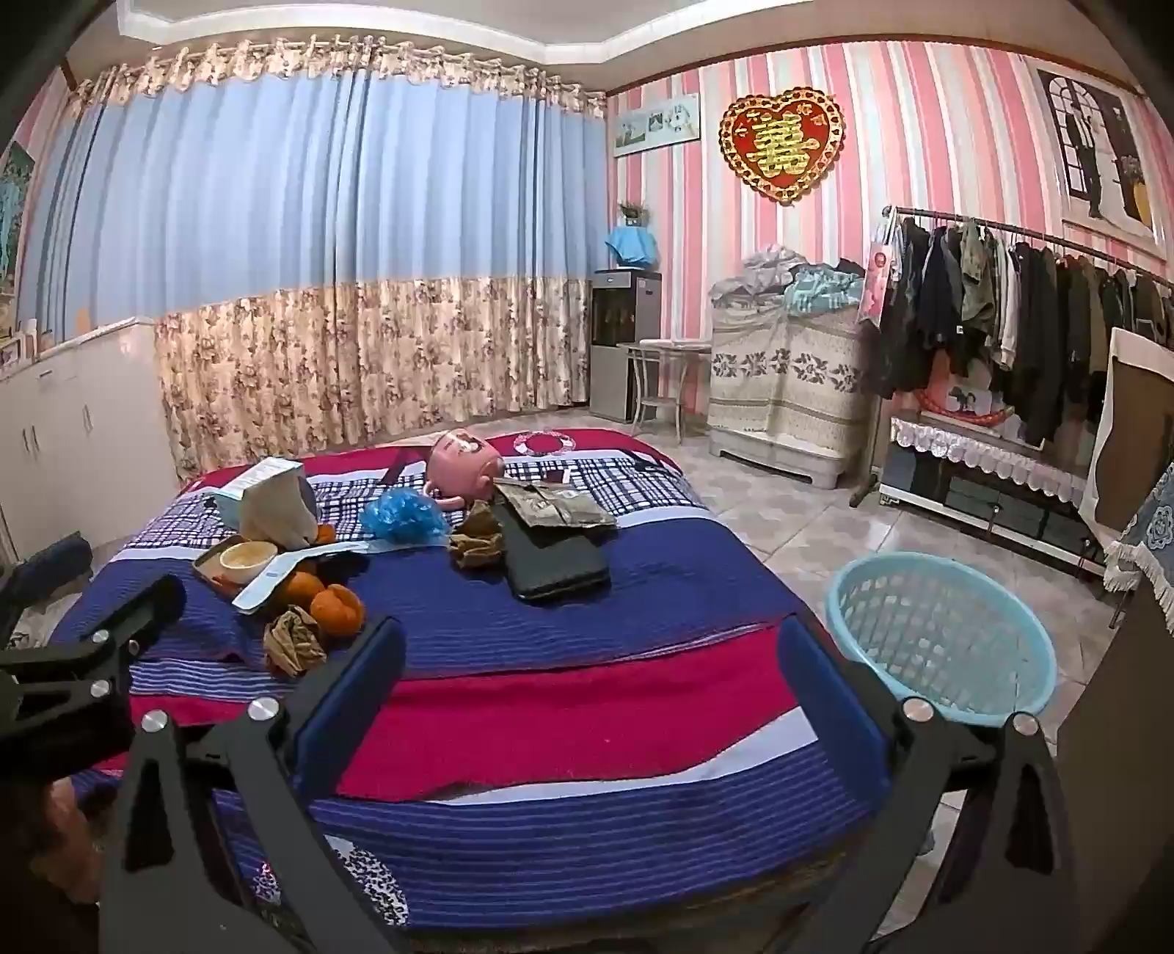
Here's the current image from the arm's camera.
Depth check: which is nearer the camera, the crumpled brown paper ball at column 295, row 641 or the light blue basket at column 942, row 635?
The crumpled brown paper ball is closest.
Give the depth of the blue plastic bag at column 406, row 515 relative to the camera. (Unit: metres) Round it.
0.40 m or so.
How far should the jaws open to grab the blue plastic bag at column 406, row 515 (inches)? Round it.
2 in, roughly.
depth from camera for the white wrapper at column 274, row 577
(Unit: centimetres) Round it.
I'd estimate 30 cm.
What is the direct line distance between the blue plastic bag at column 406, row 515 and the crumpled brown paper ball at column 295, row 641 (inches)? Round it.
I'd say 7 in.
